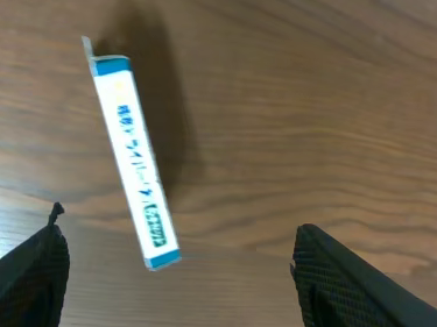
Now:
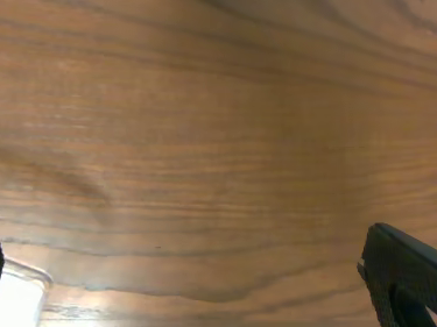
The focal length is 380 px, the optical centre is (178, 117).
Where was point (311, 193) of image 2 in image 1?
[165, 111]
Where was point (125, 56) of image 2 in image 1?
out of view
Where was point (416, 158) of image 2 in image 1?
[280, 96]
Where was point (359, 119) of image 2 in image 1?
[227, 47]
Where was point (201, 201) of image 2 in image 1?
[47, 99]
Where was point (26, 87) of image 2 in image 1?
out of view
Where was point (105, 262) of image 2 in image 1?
out of view
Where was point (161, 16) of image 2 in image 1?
out of view
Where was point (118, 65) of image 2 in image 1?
out of view
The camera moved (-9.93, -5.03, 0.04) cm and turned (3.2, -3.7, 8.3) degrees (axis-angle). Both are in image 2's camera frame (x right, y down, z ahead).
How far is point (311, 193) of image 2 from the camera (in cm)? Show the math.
In image 1: (165, 111)
Lens distortion: small
Corrected for the turn = (165, 111) rotated by (-3.2, 3.7, -8.3) degrees = (190, 132)
Parallax in x = 190 - 311 = -121 px
Pixels from centre = 190 - 178 = 12 px
Depth = (focal length * move right - pixels from centre * move ahead) / parallax = (380 * (-9.93) - 12 * 0.04) / (-121) = (-3773.4 - 0.48) / (-121) = -3773.88 / (-121) = 31.2 cm
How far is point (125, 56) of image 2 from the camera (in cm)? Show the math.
In image 1: out of view, so can't triangulate
Depth ~ 29.2 cm
